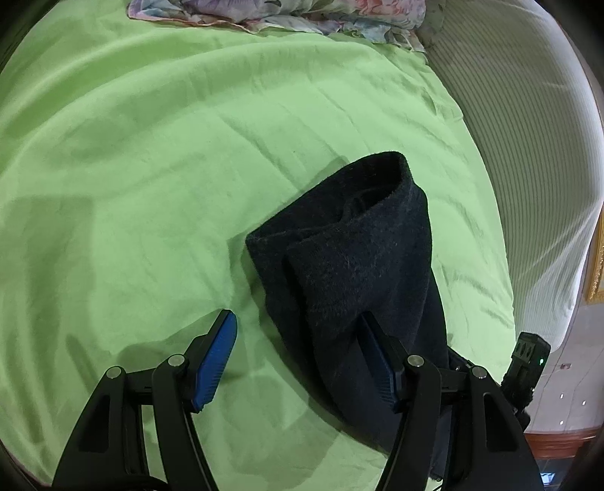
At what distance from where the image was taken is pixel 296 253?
11.2 centimetres

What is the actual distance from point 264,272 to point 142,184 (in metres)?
0.08

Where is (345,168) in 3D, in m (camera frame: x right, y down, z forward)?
(0.032, -0.056, 0.147)

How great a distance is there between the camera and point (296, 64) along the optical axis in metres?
0.14

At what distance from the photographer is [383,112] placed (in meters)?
0.20

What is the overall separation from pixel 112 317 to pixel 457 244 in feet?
1.24

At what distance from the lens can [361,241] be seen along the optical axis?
0.11 meters

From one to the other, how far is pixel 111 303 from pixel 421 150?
12.70 inches

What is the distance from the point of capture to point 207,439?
101mm

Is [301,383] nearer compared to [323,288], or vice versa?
[323,288]

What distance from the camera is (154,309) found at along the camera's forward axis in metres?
0.10

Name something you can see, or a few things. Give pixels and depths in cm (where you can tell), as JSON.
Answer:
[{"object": "ribbed white cover", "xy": [529, 150]}, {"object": "green bed sheet", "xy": [170, 170], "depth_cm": 10.3}, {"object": "dark navy pants", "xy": [362, 264], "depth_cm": 11.1}]

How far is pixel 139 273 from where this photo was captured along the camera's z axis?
9.4 cm

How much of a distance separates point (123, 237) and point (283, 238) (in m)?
0.09

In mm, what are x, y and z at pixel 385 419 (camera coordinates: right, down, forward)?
(71, 136, 143)

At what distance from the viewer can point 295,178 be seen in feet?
0.47
